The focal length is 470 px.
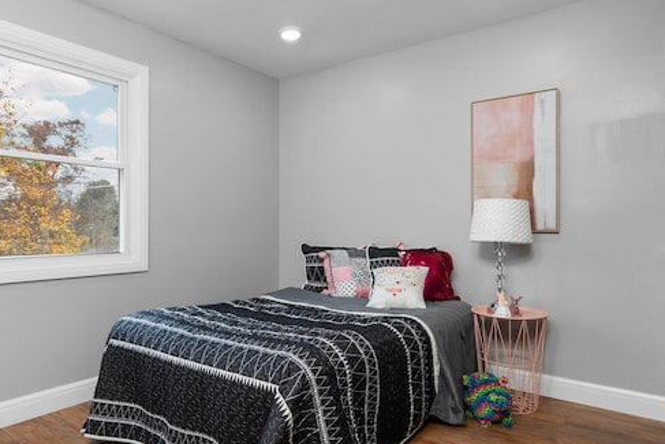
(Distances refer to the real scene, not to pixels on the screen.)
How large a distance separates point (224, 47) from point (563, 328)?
3.14 metres

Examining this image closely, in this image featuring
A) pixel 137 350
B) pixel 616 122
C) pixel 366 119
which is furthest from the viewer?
pixel 366 119

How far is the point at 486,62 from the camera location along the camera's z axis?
337 centimetres

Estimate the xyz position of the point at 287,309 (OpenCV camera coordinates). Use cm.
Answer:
(-28, 54, 289)

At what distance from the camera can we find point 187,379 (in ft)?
6.79

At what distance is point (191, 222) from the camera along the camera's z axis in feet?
11.9

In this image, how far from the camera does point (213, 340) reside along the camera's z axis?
214 centimetres

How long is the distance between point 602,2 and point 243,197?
9.48 feet

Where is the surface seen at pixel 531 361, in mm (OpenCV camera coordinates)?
(1280, 899, 3087)

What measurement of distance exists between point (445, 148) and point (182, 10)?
6.70 feet

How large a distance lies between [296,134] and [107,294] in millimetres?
2157

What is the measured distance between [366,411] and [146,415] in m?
1.06

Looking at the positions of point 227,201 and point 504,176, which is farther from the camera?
point 227,201

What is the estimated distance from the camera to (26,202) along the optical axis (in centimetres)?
279

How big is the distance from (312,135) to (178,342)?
2.52 m

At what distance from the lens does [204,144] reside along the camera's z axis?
3720mm

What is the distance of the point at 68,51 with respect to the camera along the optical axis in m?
2.86

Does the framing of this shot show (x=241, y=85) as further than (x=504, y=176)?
Yes

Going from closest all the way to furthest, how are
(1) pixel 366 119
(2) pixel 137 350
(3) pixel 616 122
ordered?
(2) pixel 137 350 → (3) pixel 616 122 → (1) pixel 366 119

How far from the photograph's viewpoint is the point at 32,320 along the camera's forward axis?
268 centimetres

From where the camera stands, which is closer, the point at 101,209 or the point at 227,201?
the point at 101,209

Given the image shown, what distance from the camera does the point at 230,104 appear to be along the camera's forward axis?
396cm

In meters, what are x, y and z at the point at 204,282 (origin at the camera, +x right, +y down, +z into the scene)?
(-1.03, 0.48, 3.73)
